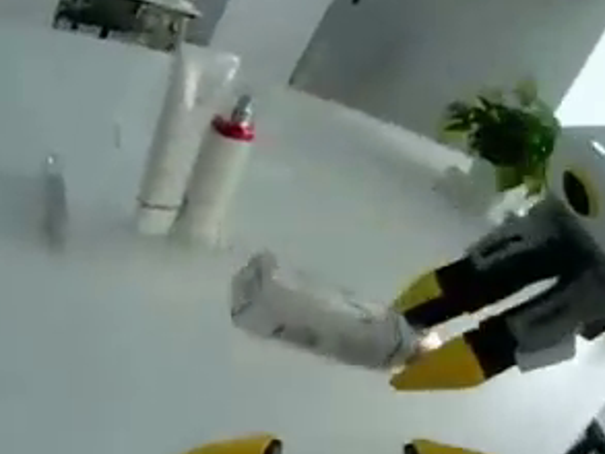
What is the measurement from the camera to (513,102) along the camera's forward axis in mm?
1032

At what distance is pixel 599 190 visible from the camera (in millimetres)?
159

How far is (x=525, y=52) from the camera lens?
2.27m

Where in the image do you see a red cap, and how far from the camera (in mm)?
(232,131), 388 mm

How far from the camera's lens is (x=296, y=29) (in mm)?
2760

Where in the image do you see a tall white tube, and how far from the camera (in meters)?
(170, 135), 0.364 meters

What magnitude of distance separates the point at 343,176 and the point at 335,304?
65.1 cm

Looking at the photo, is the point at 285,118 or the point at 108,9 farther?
the point at 108,9

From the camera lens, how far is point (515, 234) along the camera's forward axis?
9.05 inches

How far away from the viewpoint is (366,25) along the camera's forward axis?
10.476ft

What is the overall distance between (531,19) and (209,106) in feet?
8.75

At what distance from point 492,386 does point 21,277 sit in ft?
1.61

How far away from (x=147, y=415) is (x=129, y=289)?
0.12 m

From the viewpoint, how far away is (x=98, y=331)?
0.30 metres

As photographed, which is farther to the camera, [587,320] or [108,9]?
[108,9]

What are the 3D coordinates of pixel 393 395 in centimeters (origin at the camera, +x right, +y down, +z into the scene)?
(8.2, 15.5, 37.5)

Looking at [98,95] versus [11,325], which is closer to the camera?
[11,325]

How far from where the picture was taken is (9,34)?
0.74 metres

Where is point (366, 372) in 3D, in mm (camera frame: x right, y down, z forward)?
(58, 135, 386)

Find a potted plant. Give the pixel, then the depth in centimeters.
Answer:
(506,128), 99.8 centimeters

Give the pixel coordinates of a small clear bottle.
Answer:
(54, 201)
